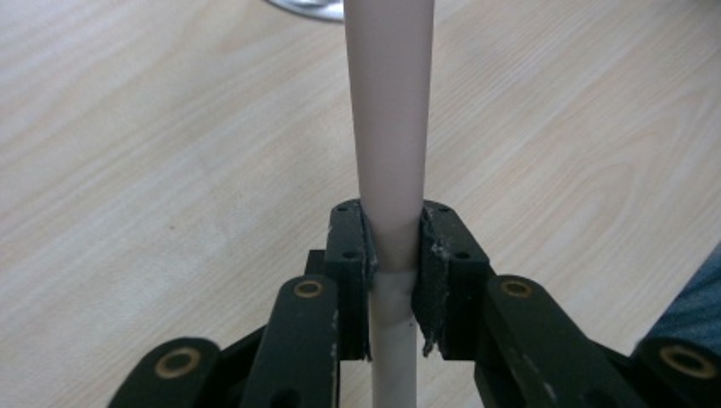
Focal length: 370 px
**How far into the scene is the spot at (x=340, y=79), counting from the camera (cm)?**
19

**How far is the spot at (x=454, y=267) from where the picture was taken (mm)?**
75

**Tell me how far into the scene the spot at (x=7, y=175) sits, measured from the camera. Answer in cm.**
15

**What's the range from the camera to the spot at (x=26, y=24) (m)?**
0.17

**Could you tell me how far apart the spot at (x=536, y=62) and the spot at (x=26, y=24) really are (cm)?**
26

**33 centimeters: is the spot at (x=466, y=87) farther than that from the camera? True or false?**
False

